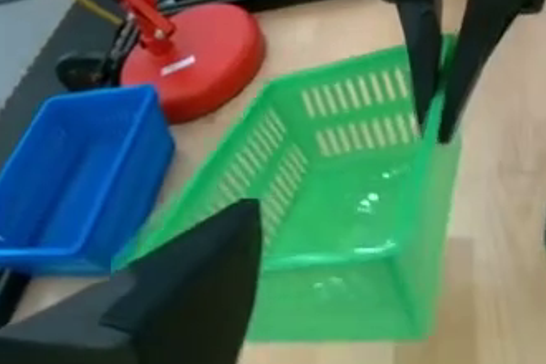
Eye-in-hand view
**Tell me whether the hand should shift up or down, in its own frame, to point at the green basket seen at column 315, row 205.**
Down

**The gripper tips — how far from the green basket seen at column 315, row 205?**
About 7.2 inches

